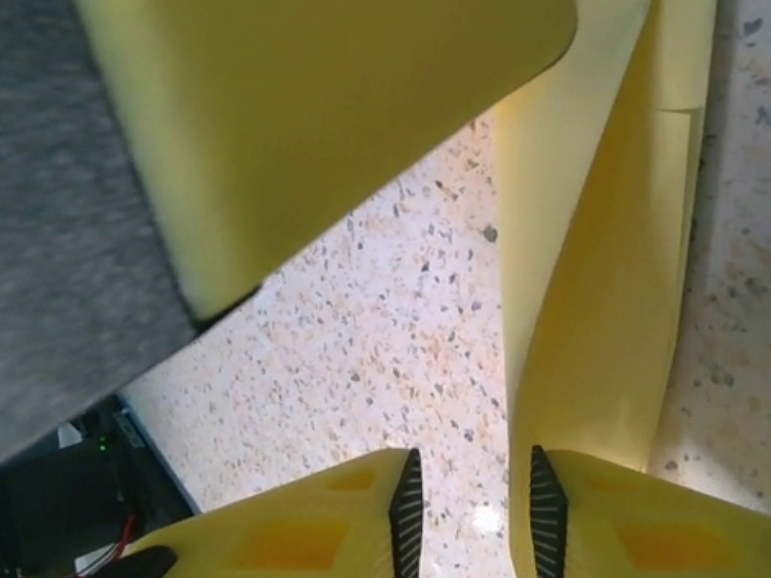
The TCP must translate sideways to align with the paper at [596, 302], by two centimetres to the right.
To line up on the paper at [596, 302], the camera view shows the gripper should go up.
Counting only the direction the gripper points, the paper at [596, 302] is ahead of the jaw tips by two centimetres.
